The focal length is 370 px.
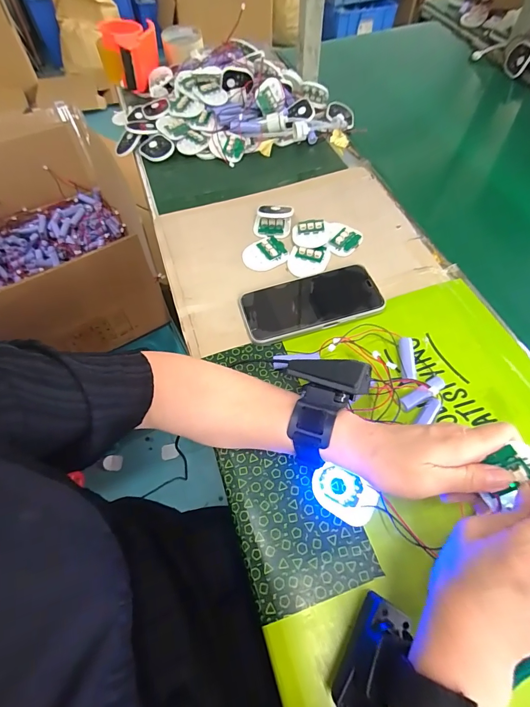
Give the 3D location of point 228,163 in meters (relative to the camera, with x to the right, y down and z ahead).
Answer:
(-0.060, -0.314, 0.604)

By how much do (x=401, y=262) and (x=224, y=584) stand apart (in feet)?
1.491

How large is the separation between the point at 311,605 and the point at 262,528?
0.067 meters

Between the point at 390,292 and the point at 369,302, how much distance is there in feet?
0.133

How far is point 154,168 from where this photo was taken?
0.601 metres

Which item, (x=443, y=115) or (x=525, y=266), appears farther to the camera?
(x=443, y=115)

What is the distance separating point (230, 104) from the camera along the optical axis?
630mm

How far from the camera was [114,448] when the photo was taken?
3.689 ft

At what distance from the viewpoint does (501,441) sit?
255 millimetres

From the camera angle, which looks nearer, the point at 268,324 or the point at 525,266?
the point at 268,324

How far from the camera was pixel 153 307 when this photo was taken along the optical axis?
2.286ft

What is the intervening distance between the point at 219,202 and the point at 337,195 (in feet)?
0.581

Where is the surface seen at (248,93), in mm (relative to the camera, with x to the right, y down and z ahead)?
(-30, -458, 643)

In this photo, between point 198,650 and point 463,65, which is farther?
point 463,65

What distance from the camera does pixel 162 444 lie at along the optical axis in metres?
1.122

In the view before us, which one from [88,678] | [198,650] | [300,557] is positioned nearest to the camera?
[88,678]

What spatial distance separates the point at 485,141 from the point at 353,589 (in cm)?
101.0

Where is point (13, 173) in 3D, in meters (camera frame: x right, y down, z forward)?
(-0.516, -0.370, 0.750)

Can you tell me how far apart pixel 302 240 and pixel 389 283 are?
0.126 metres

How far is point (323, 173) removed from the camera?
574 mm

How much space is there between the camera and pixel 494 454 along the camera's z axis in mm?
258

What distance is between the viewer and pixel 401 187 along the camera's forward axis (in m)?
1.170

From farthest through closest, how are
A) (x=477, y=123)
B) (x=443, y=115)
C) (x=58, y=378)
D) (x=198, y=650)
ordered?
(x=443, y=115)
(x=477, y=123)
(x=198, y=650)
(x=58, y=378)
